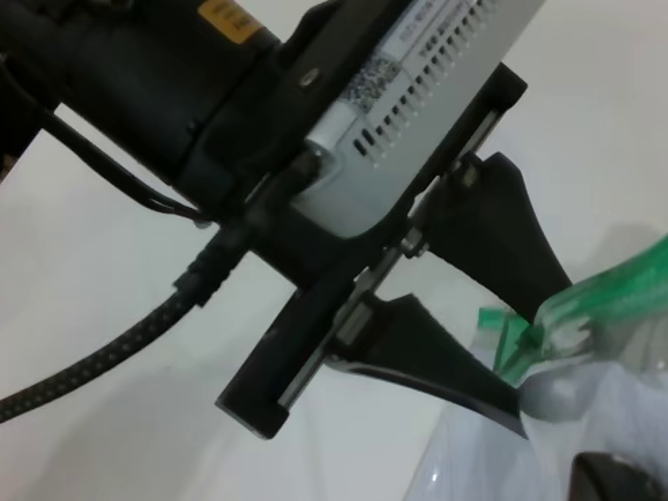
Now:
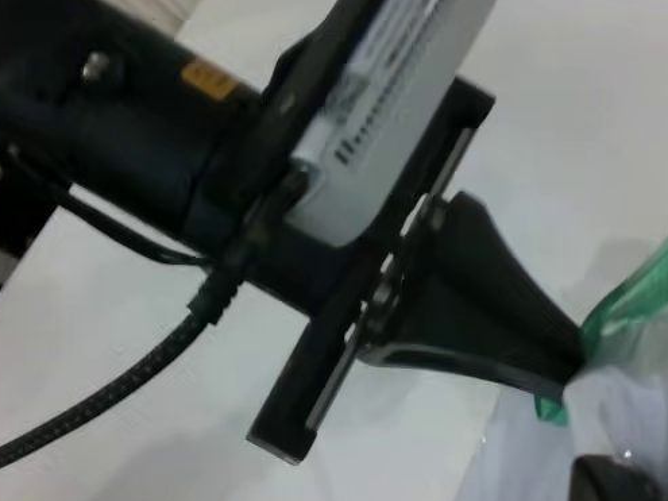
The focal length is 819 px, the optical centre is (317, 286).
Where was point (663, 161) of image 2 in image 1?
out of view
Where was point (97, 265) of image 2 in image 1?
[83, 190]
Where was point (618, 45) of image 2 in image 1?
out of view
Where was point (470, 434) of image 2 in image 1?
hidden
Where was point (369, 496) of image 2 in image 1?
[354, 445]
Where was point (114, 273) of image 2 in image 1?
[99, 199]
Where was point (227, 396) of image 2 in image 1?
[213, 335]
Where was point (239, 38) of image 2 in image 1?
out of view
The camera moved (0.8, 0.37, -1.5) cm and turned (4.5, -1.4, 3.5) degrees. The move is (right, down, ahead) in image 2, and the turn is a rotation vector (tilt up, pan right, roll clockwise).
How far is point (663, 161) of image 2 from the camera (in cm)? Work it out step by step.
Match in image 1: out of view, so can't triangulate
Estimated depth ≈ 39.5 cm
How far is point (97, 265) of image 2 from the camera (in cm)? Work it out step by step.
Match in image 1: (83, 190)
Lens distortion: small
With the camera's turn undone = (83, 190) rotated by (-4.5, 1.4, -3.5) degrees = (102, 269)
Parallax in x = 102 − 97 = 5 px, too small to triangulate
Estimated depth ≈ 72.0 cm
